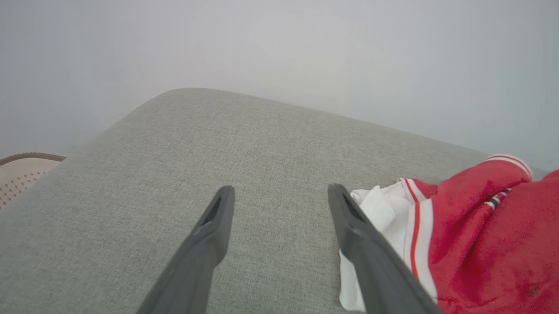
**Let me know the depth of the surface at (538, 142). I need it in metres.**
0.530m.

**The surface at (356, 132) — depth, in metres?**
0.368m.

**For this image, determine the depth of the surface at (328, 12). I need it in metres.**
0.446m.

**Estimate depth: the surface at (454, 242). I need it in metres.**
0.178m.

**Is the surface at (341, 85) or the surface at (50, 229) the nearer one?**
The surface at (50, 229).

